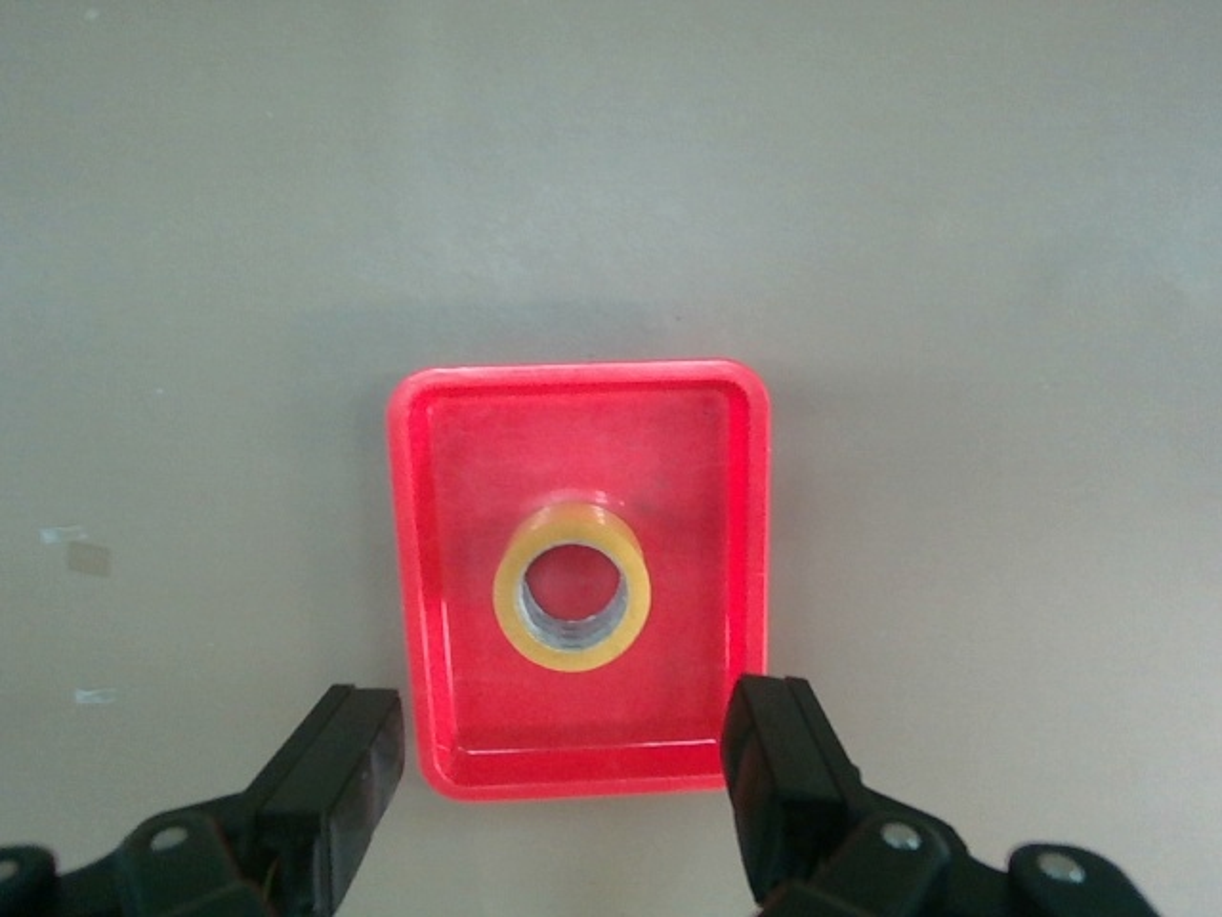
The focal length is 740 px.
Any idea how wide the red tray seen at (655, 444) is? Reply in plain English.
The width of the red tray seen at (655, 444) is 10.3 inches.
